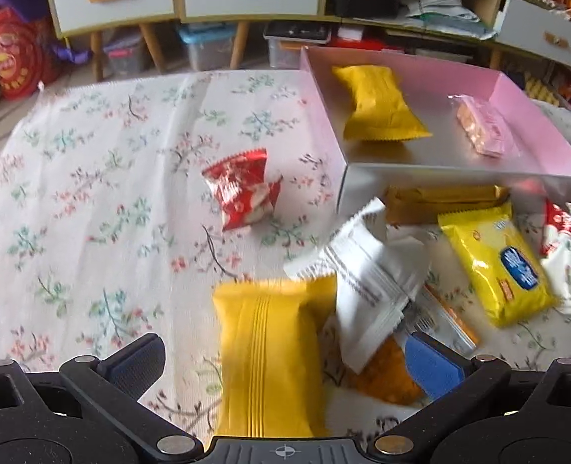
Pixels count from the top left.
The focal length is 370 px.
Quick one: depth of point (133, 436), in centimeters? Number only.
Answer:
6.1
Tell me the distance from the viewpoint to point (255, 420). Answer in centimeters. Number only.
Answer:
13.4
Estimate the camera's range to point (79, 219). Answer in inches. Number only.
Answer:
10.1
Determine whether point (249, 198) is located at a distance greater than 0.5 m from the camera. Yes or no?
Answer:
no
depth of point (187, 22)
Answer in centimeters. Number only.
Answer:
90.8
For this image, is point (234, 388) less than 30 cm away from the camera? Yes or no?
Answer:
yes
